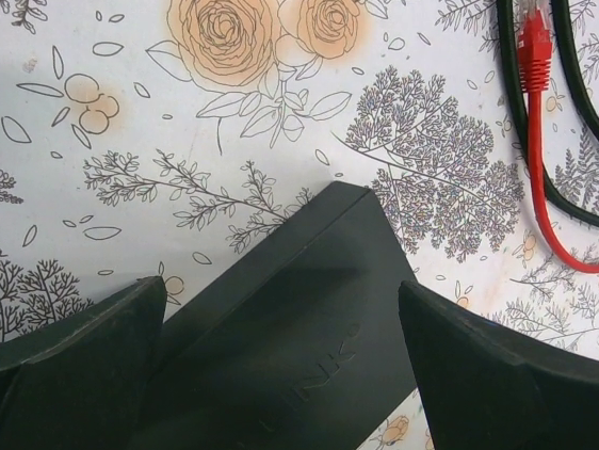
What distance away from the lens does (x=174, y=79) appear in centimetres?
13.7

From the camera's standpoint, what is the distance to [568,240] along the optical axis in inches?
10.82

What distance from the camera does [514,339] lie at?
0.092 meters

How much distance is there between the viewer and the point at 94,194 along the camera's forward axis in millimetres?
133

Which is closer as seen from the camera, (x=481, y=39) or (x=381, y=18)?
(x=381, y=18)

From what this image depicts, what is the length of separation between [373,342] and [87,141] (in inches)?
5.02

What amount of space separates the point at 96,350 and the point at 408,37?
16.5 centimetres

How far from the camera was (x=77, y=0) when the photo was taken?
0.119 m

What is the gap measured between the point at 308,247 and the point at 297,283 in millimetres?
13

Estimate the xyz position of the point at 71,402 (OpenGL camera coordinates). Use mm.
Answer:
(-47, -37, -83)

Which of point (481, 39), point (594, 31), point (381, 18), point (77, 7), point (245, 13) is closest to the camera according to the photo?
point (77, 7)

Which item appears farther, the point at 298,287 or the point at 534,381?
the point at 298,287

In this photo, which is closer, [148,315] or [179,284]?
[148,315]

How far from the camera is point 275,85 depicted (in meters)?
0.154

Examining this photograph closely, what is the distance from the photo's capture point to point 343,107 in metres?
0.170

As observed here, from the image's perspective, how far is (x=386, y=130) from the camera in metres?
0.183

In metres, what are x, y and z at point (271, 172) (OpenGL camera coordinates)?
(-0.011, 0.020, -0.161)

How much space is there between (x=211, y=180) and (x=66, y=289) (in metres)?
0.061

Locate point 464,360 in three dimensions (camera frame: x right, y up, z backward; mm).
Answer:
(38, -31, -96)

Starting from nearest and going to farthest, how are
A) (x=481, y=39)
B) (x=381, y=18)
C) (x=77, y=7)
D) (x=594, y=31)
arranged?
(x=77, y=7), (x=381, y=18), (x=481, y=39), (x=594, y=31)

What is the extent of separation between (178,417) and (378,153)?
0.430ft

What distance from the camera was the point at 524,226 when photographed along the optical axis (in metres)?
0.248

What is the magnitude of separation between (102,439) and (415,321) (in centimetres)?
9.3
